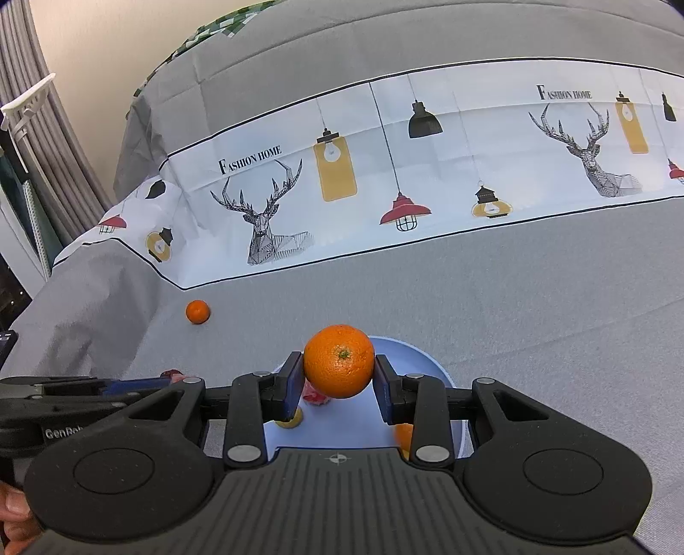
Would you mind estimating how wide the large orange near <338, 355> is?
(A) 47 mm (B) 29 mm
(B)
checking depth order, the light blue plate near <352, 422> or the deer drawing near <267, 247> nearer the camera?
(A) the light blue plate (B) the deer drawing
(A)
